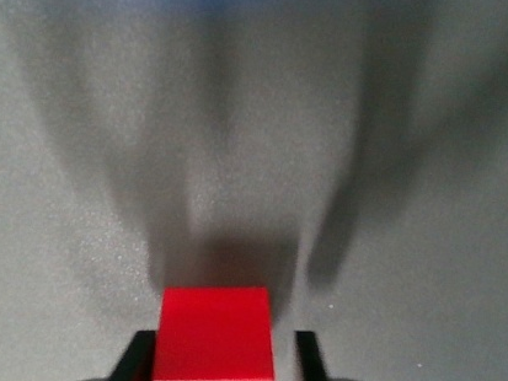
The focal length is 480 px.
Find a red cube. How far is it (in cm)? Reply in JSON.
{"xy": [214, 357], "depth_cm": 13.5}
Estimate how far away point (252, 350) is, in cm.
13.7
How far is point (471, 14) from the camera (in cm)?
10.7
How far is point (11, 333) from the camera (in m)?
0.171
